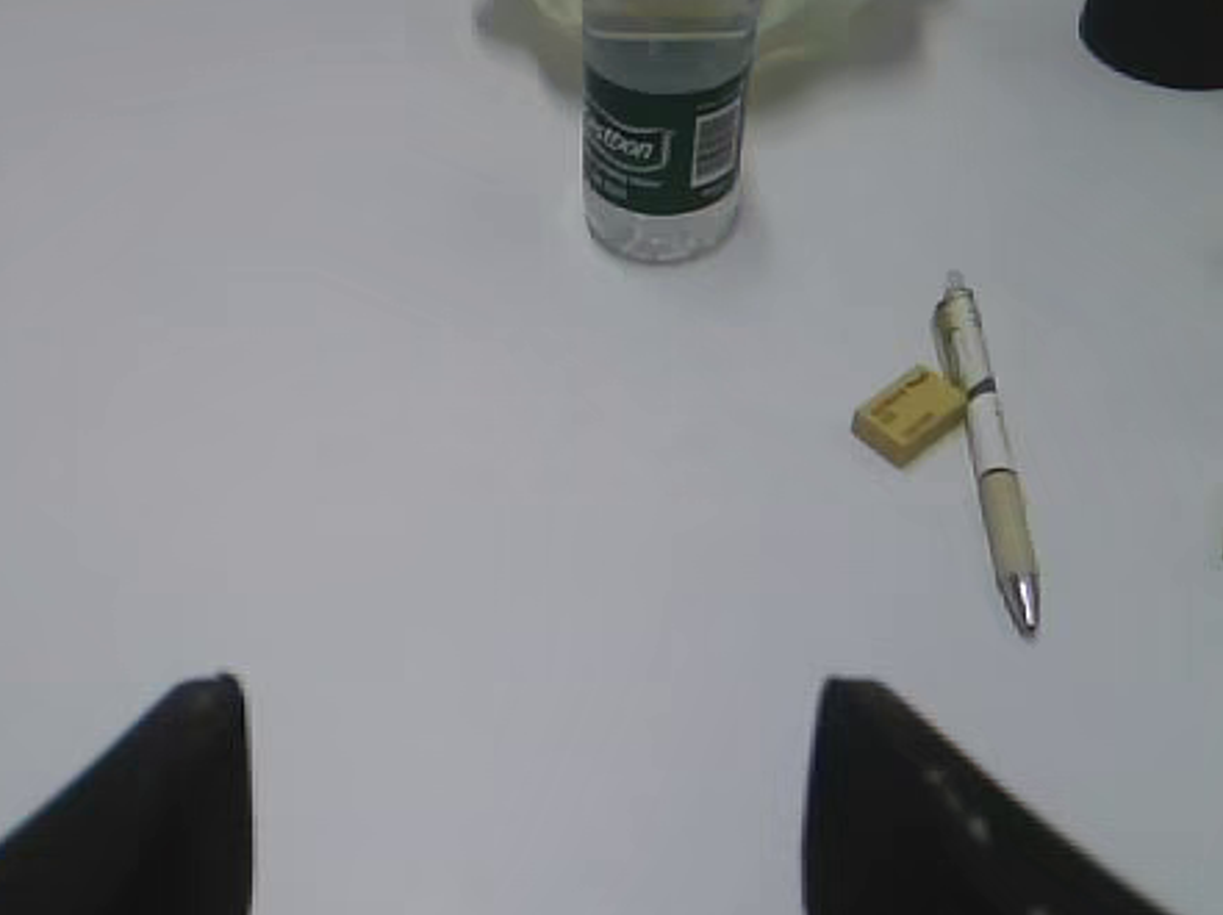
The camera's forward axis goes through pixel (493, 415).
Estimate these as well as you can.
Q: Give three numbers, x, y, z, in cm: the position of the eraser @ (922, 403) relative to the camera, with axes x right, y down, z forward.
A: (13.9, -0.3, 44.4)
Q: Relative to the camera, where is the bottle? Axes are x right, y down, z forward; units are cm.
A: (5.6, -12.7, 43.6)
